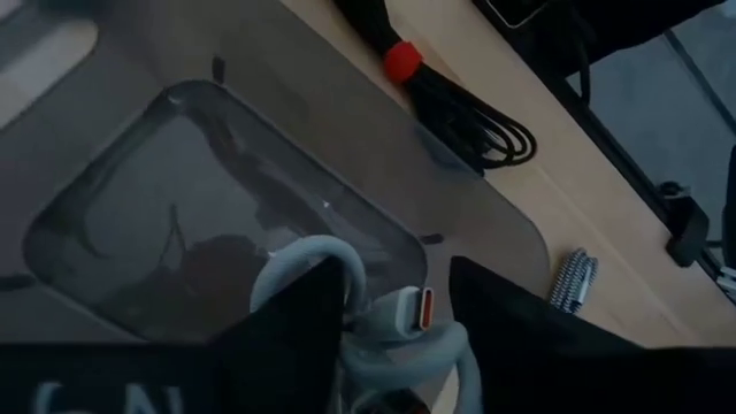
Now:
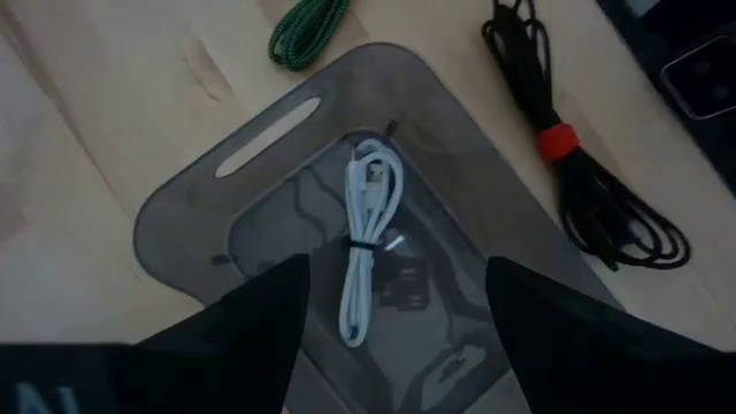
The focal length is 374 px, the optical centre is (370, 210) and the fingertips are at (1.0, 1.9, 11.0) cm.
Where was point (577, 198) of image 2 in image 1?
[431, 112]
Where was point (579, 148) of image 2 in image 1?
[424, 65]
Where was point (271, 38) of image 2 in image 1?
out of view
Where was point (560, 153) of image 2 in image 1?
[408, 72]
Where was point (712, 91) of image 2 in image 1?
out of view
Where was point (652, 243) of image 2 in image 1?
[505, 143]
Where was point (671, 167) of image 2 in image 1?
[502, 75]
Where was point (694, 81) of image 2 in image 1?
out of view
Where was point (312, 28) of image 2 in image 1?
out of view
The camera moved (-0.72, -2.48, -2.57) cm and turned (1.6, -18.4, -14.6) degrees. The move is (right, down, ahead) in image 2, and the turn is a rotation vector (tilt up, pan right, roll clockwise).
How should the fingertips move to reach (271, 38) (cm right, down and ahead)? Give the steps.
Same point in image 1: out of view, so can't triangulate
Estimated depth ≈ 22.8 cm
Right of the camera = (x - centre x) · depth / focal length = (271 - 370) · 22.8 / 374 = -6.0 cm
Down from the camera = (y - centre y) · depth / focal length = (38 - 210) · 22.8 / 374 = -10.5 cm
From the fingertips = (right, down, depth) - fingertips = (-6.0, -10.5, 22.8) - (1.0, 1.9, 11.0) = (-7.0, -12.4, 11.8) cm
Would closing now pinch that exact spot? no
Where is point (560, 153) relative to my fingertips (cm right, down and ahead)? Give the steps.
Same point in image 1: (408, 72)
Lens distortion: small
Without the rotation = (408, 72) rotated by (-1.6, 18.4, 14.6) degrees = (573, 101)
Shift in y = 101 - 153 = -52 px
Pixels from centre = 101 - 210 = -109 px
Depth = (focal length · move down - pixels from centre · move ahead) / shift = (374 · (-2.48) - (-109) · (-2.57)) / (-52) = (-927.52 - 280.13) / (-52) = -1207.65 / (-52) = 23.2 cm
Right of the camera ≈ 11.9 cm
Down from the camera ≈ -3.6 cm
From the fingertips = (right, down, depth) - fingertips = (11.9, -3.6, 23.2) - (1.0, 1.9, 11.0) = (10.9, -5.5, 12.2) cm
Would closing now pinch that exact spot? no
